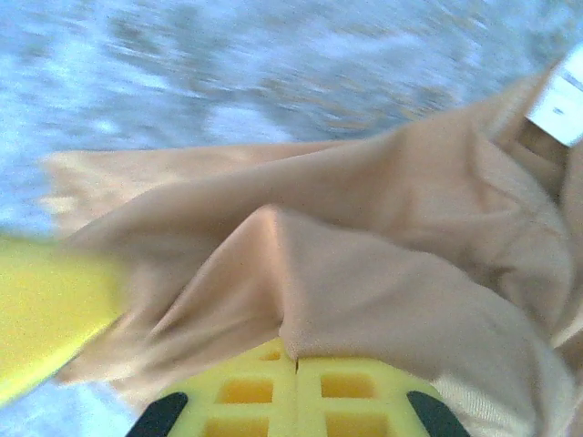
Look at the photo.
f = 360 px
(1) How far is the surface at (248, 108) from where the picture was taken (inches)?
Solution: ~9.3 in
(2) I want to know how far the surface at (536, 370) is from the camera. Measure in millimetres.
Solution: ~127 mm
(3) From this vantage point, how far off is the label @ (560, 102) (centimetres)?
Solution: ~13.7 cm
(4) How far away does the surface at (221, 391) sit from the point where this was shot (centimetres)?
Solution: ~6.8 cm
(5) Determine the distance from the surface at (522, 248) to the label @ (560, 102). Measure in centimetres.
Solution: ~5.9 cm
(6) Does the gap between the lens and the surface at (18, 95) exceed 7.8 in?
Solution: Yes
